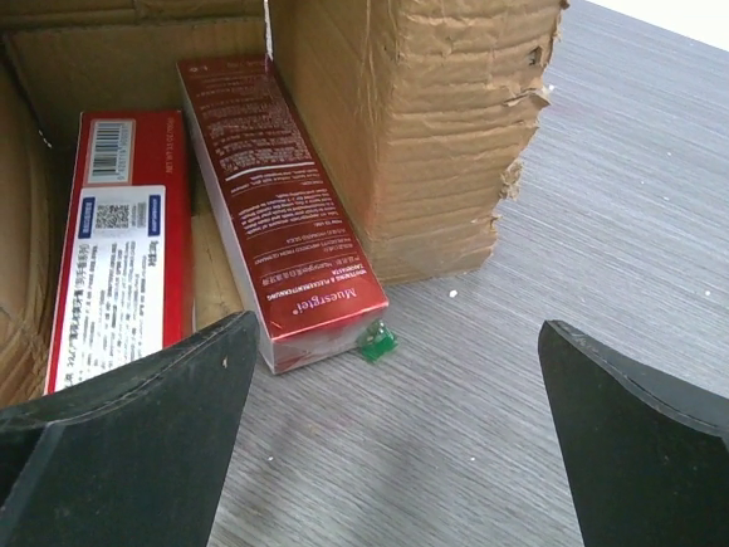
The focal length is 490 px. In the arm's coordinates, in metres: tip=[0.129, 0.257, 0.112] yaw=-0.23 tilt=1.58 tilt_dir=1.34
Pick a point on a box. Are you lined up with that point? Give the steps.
Box: at (297, 260)
Where the gripper would land if lowered straight down: (376, 455)
Offset right in the picture ~ -0.042 m
Offset up in the picture ~ 0.070 m
Picture right, in the arm's axes = (cos(yaw), sin(yaw)) = (cos(-0.23), sin(-0.23)) = (0.974, -0.228)
Picture up, in the arm's axes = (-sin(yaw), cos(yaw)) = (0.228, 0.974)
Move = offset right * picture right + offset up * picture up = -0.042 * (0.974, -0.228) + 0.070 * (0.228, 0.974) = (-0.025, 0.078) m
Target = tip + move = (0.129, 0.257) + (-0.025, 0.078) = (0.104, 0.335) m
Distance to move = sqrt((-0.025)**2 + 0.078**2) = 0.082 m
Lined up (within 0.02 m)? 0.082 >= 0.02, so no
